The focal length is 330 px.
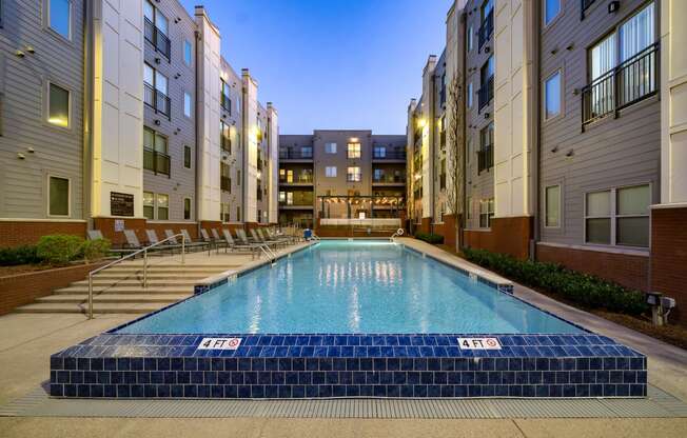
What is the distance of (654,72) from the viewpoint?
6.70 meters

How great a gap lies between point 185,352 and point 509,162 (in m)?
12.4

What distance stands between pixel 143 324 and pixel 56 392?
1.37 meters

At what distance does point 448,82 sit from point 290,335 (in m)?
20.9

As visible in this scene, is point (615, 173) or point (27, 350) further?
point (615, 173)

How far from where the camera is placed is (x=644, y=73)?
7.01m

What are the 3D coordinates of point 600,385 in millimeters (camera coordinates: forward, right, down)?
(3537, 2717, 1769)

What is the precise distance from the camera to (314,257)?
1648 cm

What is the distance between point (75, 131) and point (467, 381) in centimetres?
1402

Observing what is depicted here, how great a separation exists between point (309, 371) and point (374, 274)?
25.1ft

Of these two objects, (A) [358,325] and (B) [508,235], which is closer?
(A) [358,325]

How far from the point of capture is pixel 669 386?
363cm

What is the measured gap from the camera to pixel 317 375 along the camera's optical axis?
3553mm

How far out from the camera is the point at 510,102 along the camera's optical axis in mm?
12352

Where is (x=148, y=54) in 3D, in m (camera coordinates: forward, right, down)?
(15.35, -8.98, -7.58)

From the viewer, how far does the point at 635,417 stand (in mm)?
3156

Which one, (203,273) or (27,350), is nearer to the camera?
(27,350)

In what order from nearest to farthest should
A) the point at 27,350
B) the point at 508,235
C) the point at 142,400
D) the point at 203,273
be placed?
the point at 142,400, the point at 27,350, the point at 203,273, the point at 508,235

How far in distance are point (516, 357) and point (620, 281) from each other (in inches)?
214

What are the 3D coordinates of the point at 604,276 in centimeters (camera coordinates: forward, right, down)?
(768, 599, 132)

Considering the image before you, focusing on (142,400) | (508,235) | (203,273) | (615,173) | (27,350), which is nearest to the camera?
(142,400)

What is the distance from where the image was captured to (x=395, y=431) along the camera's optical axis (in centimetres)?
297

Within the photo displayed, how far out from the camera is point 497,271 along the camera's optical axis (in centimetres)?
1112
